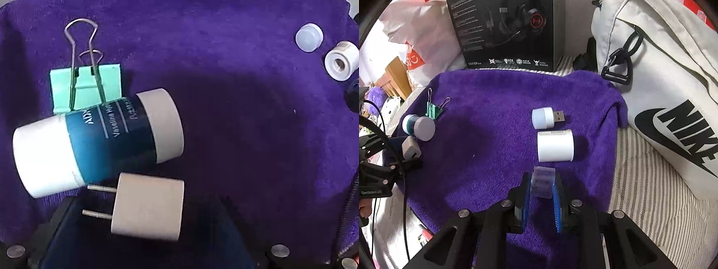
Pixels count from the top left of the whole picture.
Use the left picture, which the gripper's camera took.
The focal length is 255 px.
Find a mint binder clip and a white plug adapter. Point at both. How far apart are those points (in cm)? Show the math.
Mint binder clip: at (86, 89), depth ≈ 14.1 cm
White plug adapter: at (148, 212), depth ≈ 9.9 cm
Difference in the image plane ≈ 6.8 cm
Depth difference = 14.1 - 9.9 = 4.2 cm
Straight-line distance = √(difference in the image plane² + depth difference²) = √(6.8² + 4.2²) = 8.0 cm
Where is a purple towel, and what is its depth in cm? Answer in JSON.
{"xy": [234, 81], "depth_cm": 16.6}
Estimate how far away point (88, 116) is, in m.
0.108
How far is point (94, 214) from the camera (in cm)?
10.9
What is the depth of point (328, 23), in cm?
19.8
